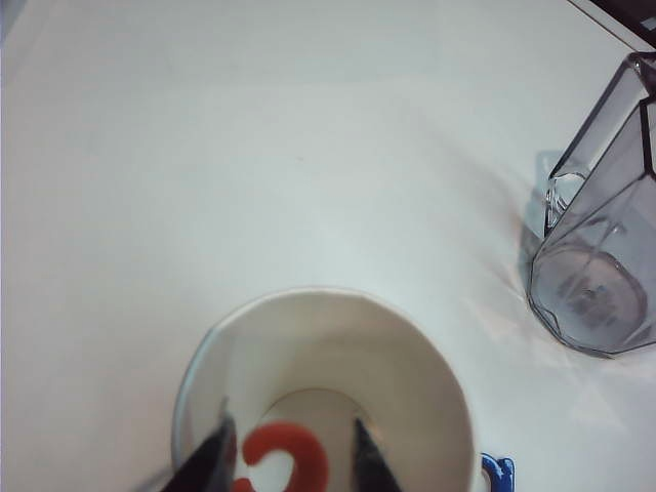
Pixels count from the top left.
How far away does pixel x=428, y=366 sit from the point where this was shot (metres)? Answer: 0.128
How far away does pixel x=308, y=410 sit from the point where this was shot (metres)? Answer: 0.190
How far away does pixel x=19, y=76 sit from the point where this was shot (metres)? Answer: 0.279
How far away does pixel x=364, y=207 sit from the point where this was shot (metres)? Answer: 0.249
